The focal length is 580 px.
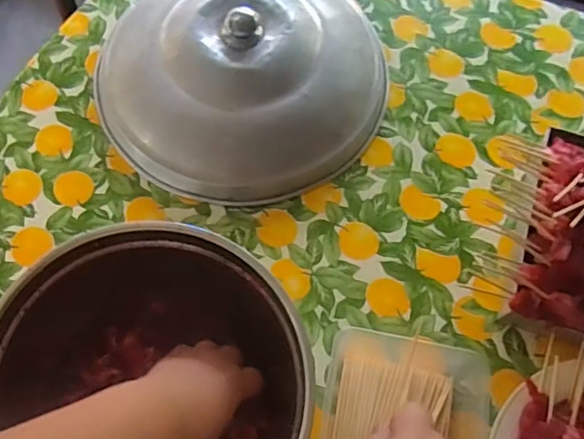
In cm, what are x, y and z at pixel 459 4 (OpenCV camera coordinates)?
(22.5, -29.3, 84.0)

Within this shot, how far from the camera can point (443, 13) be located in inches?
32.76

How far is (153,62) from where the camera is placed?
2.236 feet

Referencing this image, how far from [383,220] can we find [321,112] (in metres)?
0.144

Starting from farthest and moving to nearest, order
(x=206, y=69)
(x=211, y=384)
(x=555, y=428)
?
(x=206, y=69) > (x=555, y=428) > (x=211, y=384)

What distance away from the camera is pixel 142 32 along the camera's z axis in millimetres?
704

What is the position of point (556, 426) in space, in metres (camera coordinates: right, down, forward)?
(0.244, 0.193, 0.557)

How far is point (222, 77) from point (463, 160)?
1.010 feet

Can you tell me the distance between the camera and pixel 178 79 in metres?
0.668

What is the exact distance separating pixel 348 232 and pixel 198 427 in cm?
31.0

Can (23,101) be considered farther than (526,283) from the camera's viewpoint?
Yes

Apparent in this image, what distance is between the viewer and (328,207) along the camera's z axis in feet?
2.261

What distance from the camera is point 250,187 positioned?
679 mm

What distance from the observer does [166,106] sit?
0.668 metres

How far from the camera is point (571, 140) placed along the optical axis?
68.5 centimetres

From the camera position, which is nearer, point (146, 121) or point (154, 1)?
point (146, 121)

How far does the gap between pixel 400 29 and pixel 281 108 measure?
0.254 m

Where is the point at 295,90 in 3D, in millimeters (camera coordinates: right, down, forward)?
(2, -145, 670)

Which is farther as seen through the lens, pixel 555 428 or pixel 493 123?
pixel 493 123

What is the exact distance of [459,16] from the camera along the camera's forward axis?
2.732 ft

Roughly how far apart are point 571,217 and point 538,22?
38.3 centimetres

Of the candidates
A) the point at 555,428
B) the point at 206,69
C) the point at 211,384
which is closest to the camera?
the point at 211,384

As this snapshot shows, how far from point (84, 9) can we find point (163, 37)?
184 millimetres
